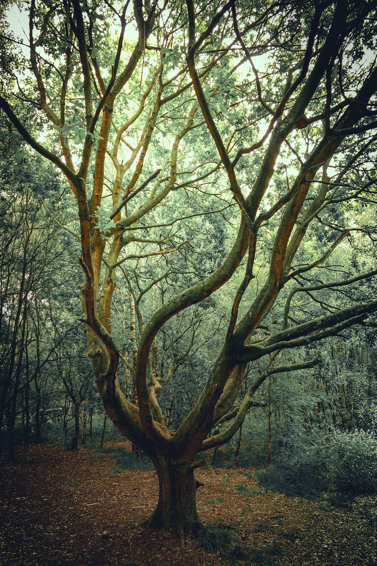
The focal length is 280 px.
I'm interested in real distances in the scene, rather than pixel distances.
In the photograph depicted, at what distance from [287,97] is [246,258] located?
355 inches

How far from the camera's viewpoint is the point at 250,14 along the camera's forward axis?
9.78 ft

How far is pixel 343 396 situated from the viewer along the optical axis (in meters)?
9.41

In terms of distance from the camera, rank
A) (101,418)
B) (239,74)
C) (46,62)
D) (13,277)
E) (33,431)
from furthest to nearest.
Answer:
(101,418)
(33,431)
(13,277)
(239,74)
(46,62)

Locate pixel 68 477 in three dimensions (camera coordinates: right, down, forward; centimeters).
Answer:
(-301, 488, 690)

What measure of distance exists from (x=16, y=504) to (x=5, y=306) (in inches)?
228

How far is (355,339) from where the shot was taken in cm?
941

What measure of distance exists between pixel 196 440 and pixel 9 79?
581cm

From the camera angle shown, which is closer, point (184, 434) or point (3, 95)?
point (184, 434)

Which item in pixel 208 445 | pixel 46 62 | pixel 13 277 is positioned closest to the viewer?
pixel 46 62

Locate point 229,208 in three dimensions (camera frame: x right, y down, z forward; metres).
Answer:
(1.17, -2.11, 7.83)

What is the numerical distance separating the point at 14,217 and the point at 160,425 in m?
7.23

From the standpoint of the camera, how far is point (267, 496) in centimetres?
676

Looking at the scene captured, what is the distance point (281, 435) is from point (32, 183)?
11.0 m

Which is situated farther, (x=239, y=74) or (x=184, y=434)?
(x=239, y=74)

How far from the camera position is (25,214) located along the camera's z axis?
23.6ft

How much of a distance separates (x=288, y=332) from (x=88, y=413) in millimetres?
13416

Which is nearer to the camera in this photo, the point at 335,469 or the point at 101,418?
the point at 335,469

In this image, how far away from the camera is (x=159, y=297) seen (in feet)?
36.1

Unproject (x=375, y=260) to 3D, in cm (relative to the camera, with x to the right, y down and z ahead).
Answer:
(541, -66, 795)

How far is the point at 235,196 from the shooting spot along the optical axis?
2.95 meters

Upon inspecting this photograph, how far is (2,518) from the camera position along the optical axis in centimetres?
430

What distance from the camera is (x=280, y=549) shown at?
395 centimetres
